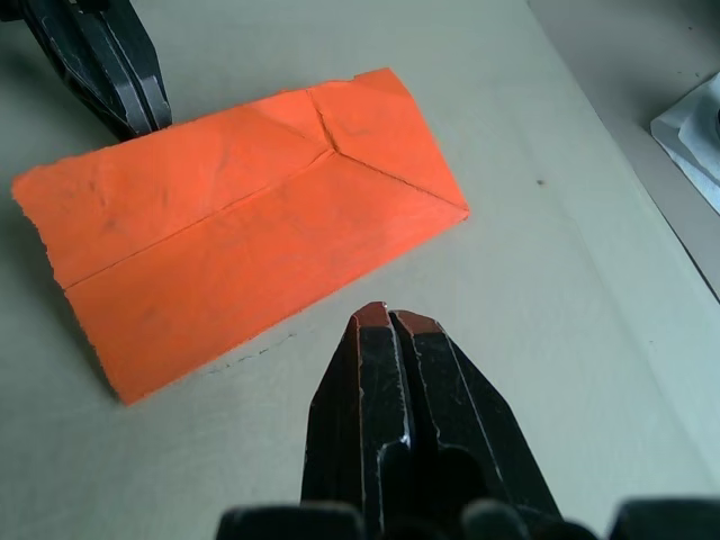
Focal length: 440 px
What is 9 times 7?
63
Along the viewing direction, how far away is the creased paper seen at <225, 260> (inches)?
6.0 inches
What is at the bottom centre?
A black gripper
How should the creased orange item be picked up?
Gently, by an edge
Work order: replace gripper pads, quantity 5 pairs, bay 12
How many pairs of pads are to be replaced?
5 pairs
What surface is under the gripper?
A pale grey-green tabletop
